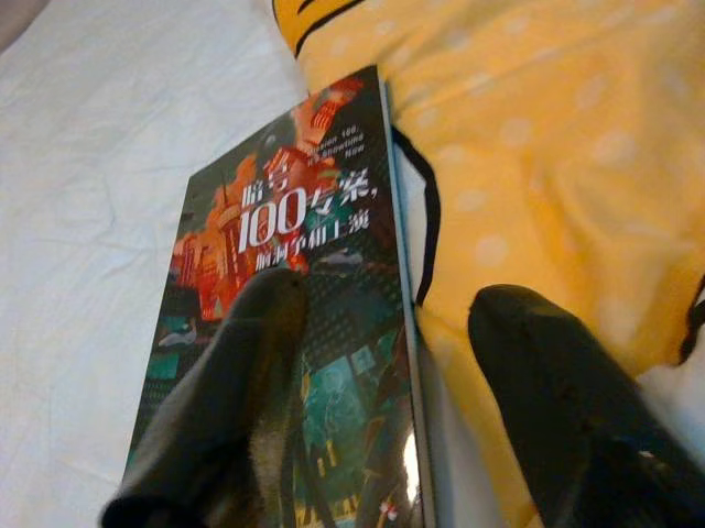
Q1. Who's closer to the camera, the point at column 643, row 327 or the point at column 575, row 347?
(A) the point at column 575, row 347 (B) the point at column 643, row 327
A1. A

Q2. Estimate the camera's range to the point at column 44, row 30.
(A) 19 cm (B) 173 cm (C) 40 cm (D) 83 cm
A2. D

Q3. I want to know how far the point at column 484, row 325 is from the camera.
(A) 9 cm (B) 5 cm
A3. A

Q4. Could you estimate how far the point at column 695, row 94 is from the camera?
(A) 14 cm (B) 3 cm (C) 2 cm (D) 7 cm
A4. A

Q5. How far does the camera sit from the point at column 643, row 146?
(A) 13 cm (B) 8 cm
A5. A

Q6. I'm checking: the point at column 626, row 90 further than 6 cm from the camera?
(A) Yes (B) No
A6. A

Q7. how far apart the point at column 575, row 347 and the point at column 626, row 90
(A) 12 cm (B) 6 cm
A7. A

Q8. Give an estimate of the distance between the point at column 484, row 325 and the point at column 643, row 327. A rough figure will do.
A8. 5 cm

